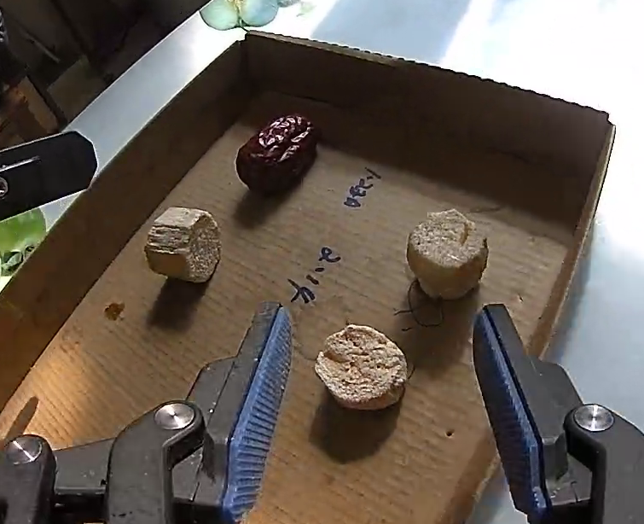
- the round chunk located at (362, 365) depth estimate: 166 millimeters
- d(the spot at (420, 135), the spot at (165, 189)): 133 millimeters
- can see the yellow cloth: N
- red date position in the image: (278, 152)
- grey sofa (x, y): not visible
